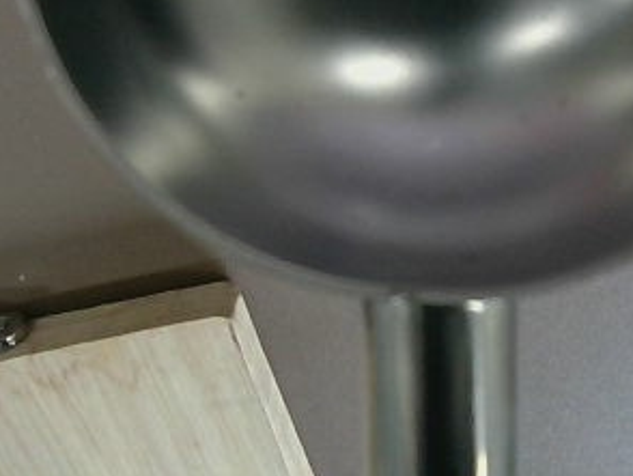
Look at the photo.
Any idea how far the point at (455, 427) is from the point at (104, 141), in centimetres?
Around 5.3 centimetres.
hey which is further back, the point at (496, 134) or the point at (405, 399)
The point at (496, 134).
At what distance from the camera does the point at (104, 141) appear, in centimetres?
Around 11.9 centimetres.
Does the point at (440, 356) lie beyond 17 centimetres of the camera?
No.
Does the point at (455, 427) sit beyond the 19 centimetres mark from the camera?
No.
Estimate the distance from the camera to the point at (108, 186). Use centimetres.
Around 26.3 centimetres.
